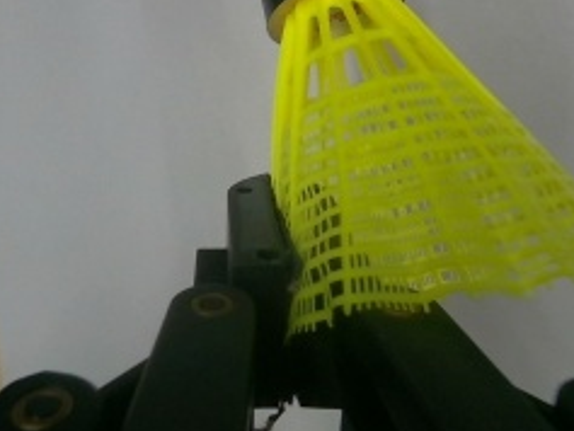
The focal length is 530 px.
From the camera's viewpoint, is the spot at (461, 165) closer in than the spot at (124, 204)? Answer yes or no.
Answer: yes
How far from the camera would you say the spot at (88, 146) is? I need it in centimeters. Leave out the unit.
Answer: 19.2
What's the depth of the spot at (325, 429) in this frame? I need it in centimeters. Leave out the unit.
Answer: 19.6
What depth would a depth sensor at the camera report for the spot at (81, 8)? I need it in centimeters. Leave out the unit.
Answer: 19.0
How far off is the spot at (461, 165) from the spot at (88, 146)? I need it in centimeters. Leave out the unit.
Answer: 15.6
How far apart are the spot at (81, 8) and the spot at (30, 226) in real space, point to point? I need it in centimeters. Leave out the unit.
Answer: 8.6
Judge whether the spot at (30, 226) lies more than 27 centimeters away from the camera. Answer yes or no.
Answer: no
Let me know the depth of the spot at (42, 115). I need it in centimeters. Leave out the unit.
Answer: 19.2
